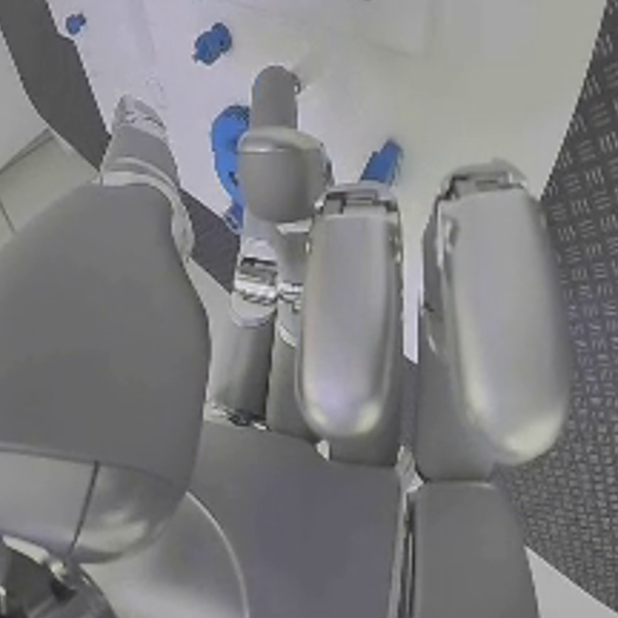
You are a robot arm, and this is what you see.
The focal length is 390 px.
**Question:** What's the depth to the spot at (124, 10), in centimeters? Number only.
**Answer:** 19.5

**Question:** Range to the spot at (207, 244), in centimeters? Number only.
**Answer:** 40.4

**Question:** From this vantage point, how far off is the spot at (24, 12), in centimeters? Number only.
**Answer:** 33.9

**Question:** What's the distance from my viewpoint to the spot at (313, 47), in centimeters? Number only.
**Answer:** 15.3

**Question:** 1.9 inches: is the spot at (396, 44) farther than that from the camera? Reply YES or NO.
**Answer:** YES

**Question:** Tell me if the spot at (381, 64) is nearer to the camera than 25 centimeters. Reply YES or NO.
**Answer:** YES

